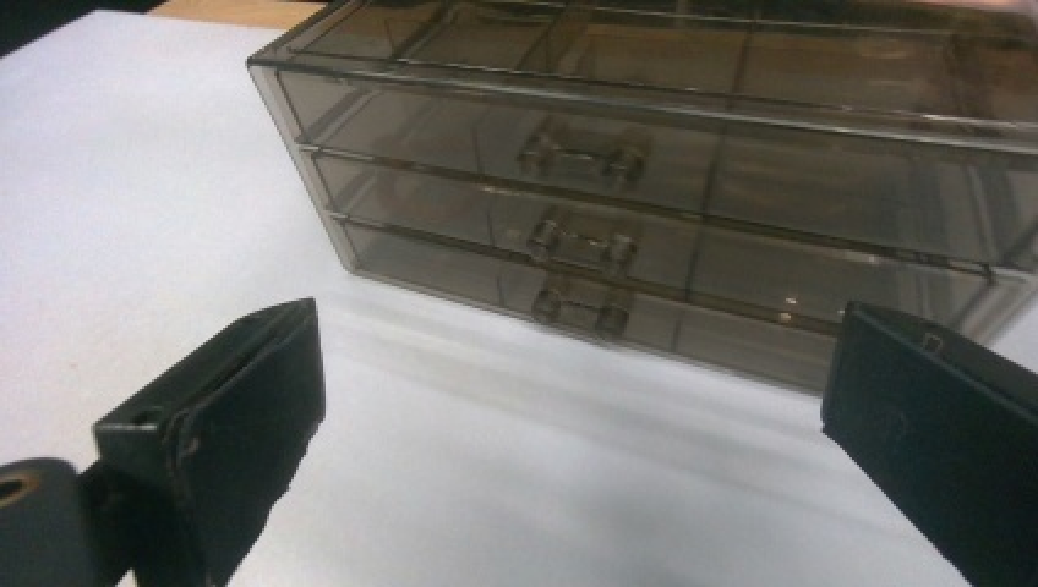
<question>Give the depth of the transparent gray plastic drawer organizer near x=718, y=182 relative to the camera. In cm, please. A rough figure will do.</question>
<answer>14 cm</answer>
